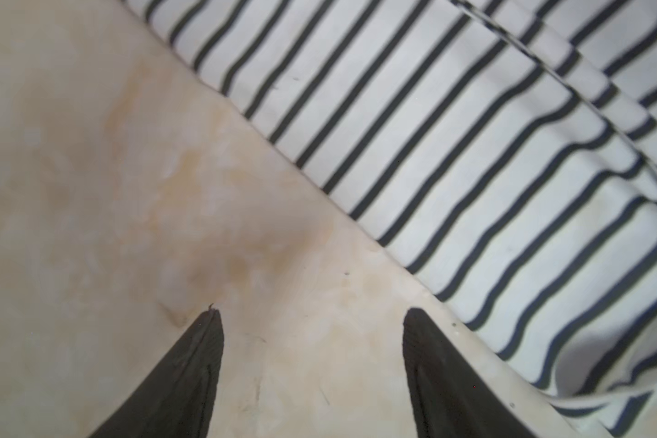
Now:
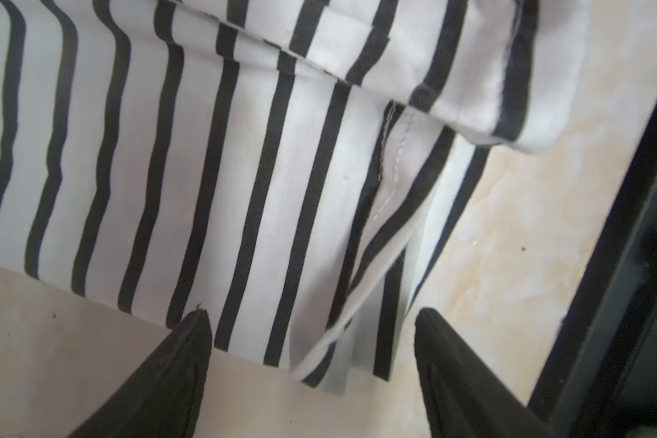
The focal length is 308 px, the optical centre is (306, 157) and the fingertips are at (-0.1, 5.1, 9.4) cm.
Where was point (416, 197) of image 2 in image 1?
out of view
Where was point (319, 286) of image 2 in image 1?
[586, 347]
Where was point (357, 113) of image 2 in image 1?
out of view
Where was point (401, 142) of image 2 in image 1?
out of view
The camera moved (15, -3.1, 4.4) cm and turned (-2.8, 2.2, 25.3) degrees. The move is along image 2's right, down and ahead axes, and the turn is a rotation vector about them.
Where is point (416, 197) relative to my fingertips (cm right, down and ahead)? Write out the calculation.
Match in image 1: out of view, so can't triangulate
Estimated depth ≈ 9.0 cm
Right of the camera = (x - centre x) * depth / focal length = (416 - 306) * 9.0 / 308 = 3.2 cm
Down from the camera = (y - centre y) * depth / focal length = (197 - 157) * 9.0 / 308 = 1.2 cm
Offset = (right, down, depth) - fingertips = (3.2, 1.2, 9.0) - (-0.1, 5.1, 9.4) = (3.3, -3.9, -0.4) cm
Is that point where the fingertips would close? no
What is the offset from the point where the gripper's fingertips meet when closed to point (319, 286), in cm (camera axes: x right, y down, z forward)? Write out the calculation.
Match in image 1: (586, 347)
Lens distortion: small
Without the rotation = (586, 347) rotated by (2.8, -2.2, -25.3) degrees = (608, 195)
Disparity in x = 608 - 319 = 289 px
Pixels from centre = 608 - 306 = 302 px
Depth = (focal length * move right - pixels from centre * move ahead) / disparity = (308 * 15 - 302 * 4.4) / 289 = (4620 - 1328.8) / 289 = 3291.2 / 289 = 11.4 cm
Right of the camera ≈ 0.5 cm
Down from the camera ≈ 4.5 cm
Offset = (right, down, depth) - fingertips = (0.5, 4.5, 11.4) - (-0.1, 5.1, 9.4) = (0.6, -0.6, 2.0) cm
Is that point where the fingertips would close? no
